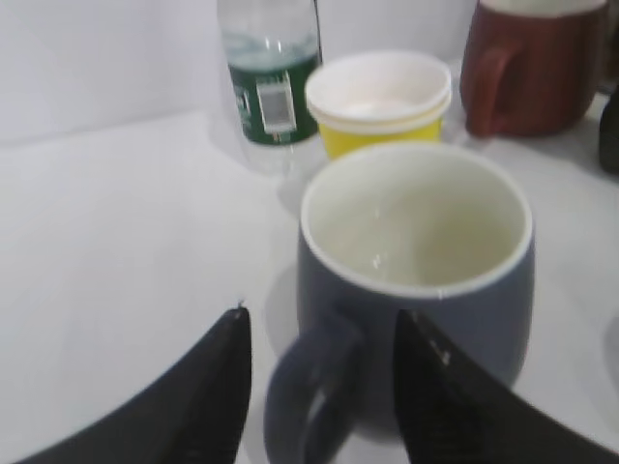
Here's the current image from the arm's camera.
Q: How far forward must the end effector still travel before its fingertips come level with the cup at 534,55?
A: Approx. 21.3cm.
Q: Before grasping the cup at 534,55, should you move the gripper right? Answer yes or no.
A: Yes.
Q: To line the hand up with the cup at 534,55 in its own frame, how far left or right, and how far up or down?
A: 13.4cm right, 6.2cm up.
